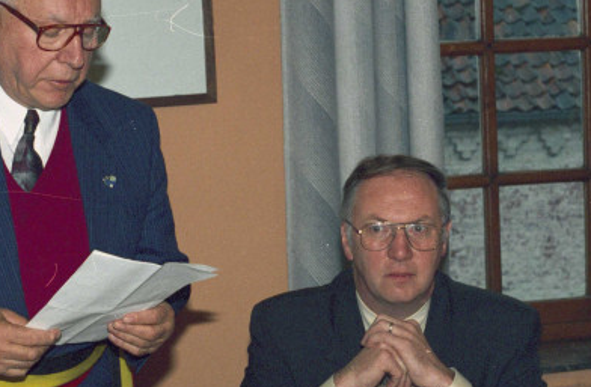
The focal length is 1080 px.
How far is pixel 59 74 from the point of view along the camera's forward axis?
1995 mm

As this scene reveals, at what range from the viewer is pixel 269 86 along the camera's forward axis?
329cm

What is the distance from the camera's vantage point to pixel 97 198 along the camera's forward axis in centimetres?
217

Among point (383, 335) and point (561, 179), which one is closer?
point (383, 335)

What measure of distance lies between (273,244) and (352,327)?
97 cm

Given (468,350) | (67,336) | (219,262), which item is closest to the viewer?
(67,336)

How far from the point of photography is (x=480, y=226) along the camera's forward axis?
373cm

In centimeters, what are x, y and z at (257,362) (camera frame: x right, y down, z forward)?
(-8, 37, 236)

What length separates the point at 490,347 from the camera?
232 centimetres

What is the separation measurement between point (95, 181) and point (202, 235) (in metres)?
1.11

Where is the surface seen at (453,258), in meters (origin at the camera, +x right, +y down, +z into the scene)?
(0.55, 0.22, 3.76)

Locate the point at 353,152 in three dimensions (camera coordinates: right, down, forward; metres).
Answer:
(0.17, -0.12, 3.25)

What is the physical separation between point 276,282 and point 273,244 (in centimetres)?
12

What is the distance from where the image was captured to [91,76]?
314 centimetres

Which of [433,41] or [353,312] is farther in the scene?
[433,41]

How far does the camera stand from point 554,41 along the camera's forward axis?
3702mm

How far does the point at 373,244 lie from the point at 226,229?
3.30 feet

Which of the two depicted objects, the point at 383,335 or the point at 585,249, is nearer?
the point at 383,335

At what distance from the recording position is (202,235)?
3265mm

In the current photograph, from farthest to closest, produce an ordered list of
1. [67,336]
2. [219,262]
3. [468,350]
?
[219,262] > [468,350] > [67,336]

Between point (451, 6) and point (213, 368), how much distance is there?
147cm

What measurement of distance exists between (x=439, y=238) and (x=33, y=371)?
0.92 metres

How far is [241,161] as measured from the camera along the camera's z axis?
329cm
